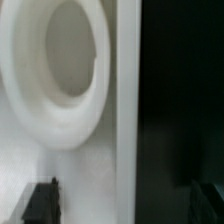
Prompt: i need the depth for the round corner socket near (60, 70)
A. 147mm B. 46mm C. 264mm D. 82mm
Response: D.

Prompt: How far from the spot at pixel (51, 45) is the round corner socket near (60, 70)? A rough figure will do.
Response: 8mm

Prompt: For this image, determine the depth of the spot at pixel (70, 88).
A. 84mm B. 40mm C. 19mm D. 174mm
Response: A.

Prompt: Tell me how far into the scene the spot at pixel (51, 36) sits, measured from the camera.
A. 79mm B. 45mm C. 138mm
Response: A.

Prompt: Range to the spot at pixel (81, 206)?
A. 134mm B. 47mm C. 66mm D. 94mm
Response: D.

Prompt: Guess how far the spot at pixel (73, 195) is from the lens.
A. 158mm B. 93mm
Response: B.

